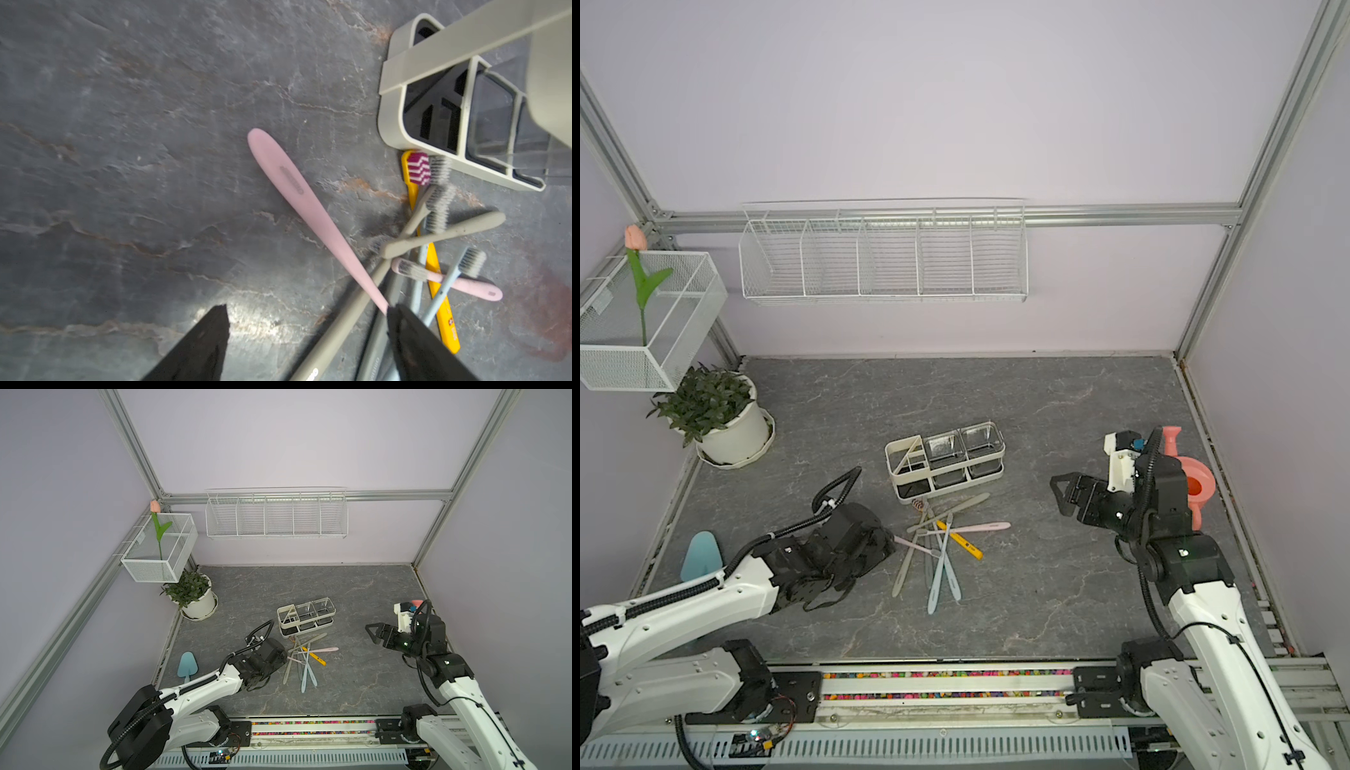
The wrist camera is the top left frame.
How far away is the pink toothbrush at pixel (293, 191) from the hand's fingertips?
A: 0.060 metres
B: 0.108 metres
A: 0.060 metres
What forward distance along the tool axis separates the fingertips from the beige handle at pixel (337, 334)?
0.027 metres
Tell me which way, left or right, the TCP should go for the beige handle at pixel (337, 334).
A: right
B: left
A: right
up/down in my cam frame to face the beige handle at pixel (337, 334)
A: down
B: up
A: down
